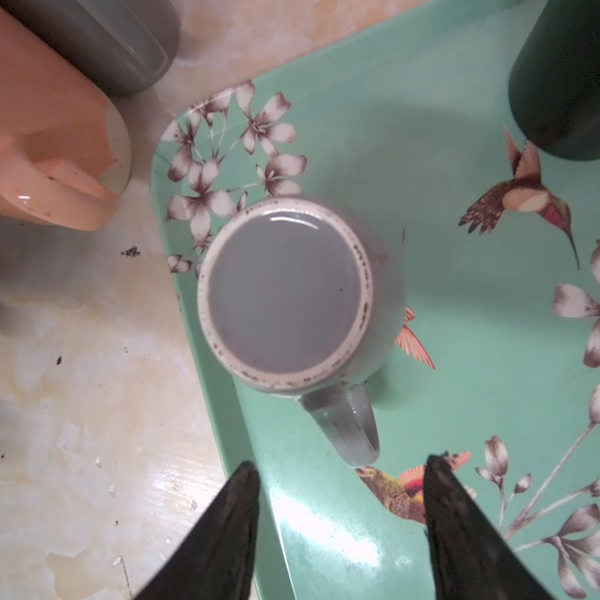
Which horizontal side of the grey mug @ 287,295 does the robot's hand occupy in the photo? -> right
Does moving the gripper forward 1 cm result in the fingertips stopping short of the grey mug @ 287,295? -> yes
